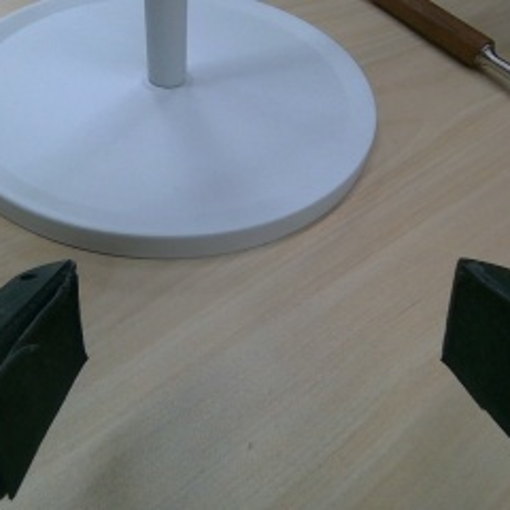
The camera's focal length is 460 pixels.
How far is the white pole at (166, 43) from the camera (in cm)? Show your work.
Real size ≈ 1.7 cm
Opposite edges: (147, 43), (185, 43)
Size in pixels = 185 - 147 = 38 px
Depth = focal length · real size / size in pixels = 460 · 1.7 / 38 = 20.6 cm
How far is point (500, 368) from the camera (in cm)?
8.1
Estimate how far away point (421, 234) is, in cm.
19.5
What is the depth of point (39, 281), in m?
0.086
